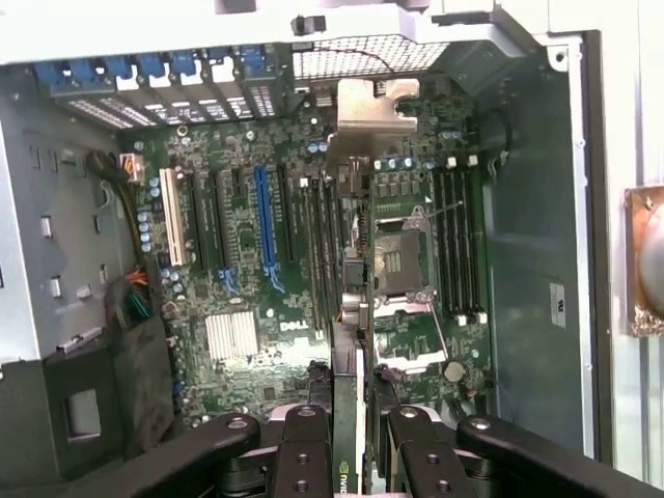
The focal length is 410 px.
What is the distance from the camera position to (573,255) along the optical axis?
0.824ft

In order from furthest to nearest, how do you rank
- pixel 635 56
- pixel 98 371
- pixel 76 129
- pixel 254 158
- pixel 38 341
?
pixel 635 56 → pixel 254 158 → pixel 76 129 → pixel 98 371 → pixel 38 341

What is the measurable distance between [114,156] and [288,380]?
0.258 metres

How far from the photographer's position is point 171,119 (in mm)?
345

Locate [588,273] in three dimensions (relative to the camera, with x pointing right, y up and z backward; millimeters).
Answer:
(157, -12, -246)

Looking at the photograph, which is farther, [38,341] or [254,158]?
[254,158]

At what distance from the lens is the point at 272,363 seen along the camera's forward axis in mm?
390

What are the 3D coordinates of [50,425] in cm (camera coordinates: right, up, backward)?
(-16.4, -10.0, -23.5)

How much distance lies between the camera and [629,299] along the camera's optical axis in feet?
1.410

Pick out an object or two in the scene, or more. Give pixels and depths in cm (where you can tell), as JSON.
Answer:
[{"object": "gpu", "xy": [347, 312]}, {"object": "square silver processor socket", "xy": [400, 258], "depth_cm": 38.8}, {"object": "motherboard", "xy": [233, 343], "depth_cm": 38.1}]

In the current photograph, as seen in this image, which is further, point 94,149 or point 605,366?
point 94,149

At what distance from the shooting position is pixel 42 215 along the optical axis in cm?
24.9

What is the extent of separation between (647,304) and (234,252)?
0.427 m

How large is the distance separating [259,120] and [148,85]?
0.404 feet

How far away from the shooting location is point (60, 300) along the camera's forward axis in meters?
0.258

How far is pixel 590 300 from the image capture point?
0.248m

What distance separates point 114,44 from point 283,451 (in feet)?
0.743

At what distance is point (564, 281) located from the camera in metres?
0.266
